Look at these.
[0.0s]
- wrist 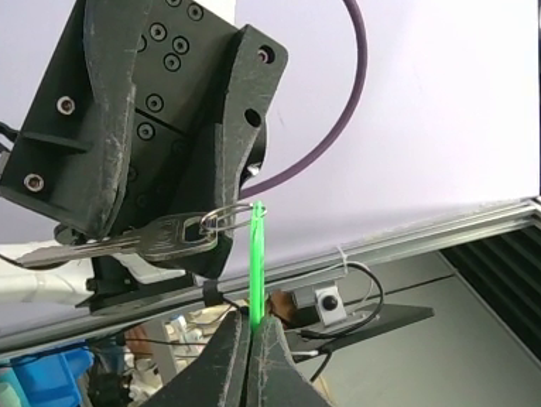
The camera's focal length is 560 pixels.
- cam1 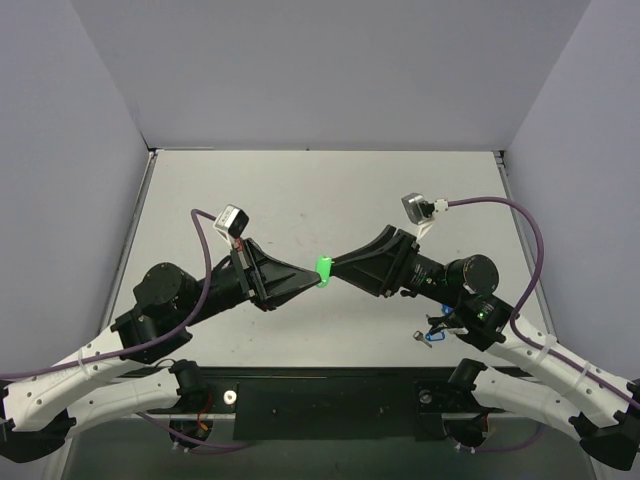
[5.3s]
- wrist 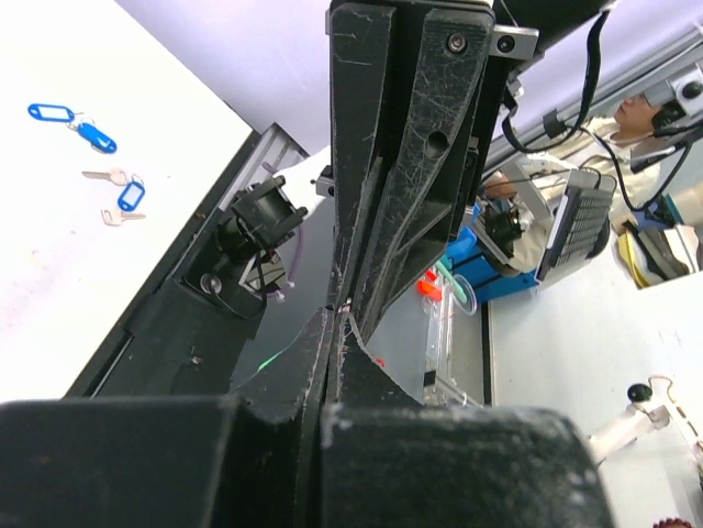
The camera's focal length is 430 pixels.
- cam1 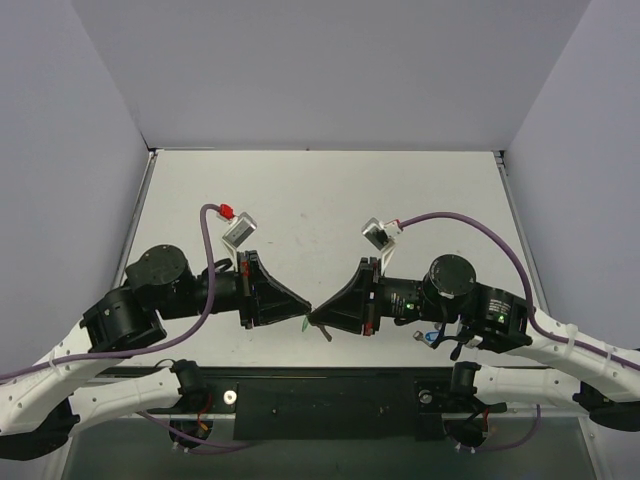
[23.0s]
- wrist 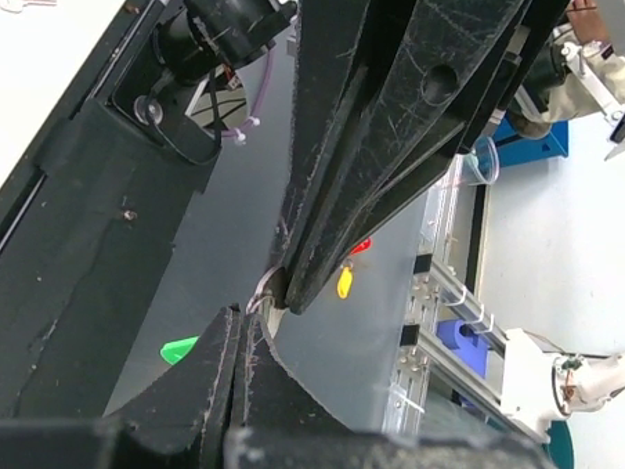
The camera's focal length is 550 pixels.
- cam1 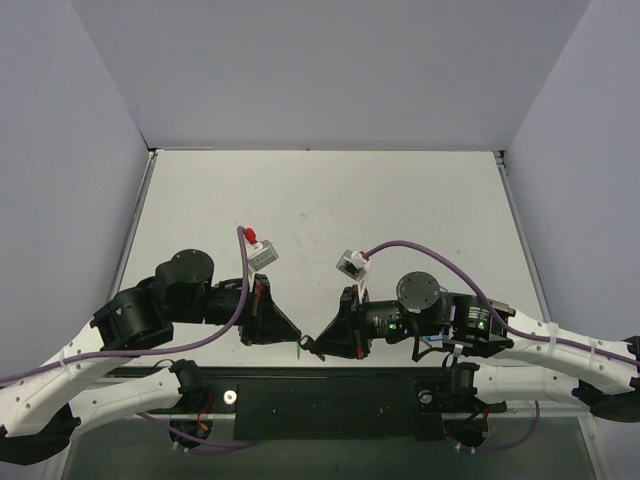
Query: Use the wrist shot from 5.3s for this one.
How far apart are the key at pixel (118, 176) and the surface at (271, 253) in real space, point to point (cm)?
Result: 24.1 centimeters
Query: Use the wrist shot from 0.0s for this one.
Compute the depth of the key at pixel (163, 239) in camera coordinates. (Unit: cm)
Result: Estimated at 19.4 centimeters.
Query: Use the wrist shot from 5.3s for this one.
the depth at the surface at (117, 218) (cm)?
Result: 52.4 centimeters from the camera.
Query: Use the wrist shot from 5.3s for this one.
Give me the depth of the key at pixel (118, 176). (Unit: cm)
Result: I'd say 54.6 centimeters.
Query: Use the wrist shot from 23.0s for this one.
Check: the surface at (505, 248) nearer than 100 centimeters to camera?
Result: no
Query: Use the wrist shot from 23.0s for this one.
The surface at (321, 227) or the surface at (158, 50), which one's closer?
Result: Looks like the surface at (321, 227).
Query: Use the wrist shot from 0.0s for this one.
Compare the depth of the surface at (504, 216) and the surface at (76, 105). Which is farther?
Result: The surface at (504, 216), it's more distant.
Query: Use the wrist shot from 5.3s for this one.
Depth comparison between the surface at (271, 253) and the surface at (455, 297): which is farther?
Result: That would be the surface at (455, 297).
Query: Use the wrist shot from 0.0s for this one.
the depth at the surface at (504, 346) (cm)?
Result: Estimated at 334.0 centimeters.
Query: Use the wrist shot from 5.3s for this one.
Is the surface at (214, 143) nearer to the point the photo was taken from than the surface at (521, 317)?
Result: yes
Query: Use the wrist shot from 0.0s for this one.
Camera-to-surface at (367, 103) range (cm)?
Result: Approximately 77.6 centimeters.
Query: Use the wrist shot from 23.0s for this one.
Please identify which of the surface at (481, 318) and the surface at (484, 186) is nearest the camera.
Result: The surface at (481, 318) is closest.
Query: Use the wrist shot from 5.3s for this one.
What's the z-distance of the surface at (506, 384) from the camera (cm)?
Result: Around 249.9 centimeters.
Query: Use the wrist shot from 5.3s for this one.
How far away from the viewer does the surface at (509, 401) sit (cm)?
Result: Its depth is about 243.1 centimeters.
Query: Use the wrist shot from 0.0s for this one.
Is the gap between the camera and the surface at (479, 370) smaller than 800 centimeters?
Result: yes
